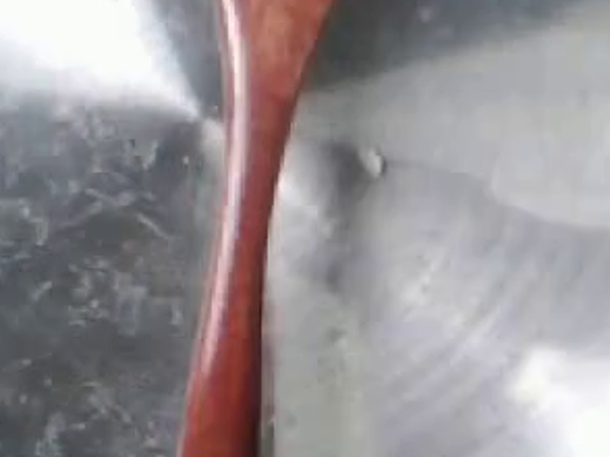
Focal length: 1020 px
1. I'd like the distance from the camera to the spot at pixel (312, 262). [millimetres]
163
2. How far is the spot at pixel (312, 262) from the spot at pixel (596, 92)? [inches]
1.9
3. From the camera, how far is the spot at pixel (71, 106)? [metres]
0.161
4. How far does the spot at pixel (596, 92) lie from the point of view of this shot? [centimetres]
15.1
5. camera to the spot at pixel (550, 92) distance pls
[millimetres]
152
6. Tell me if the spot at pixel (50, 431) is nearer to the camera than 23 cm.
yes
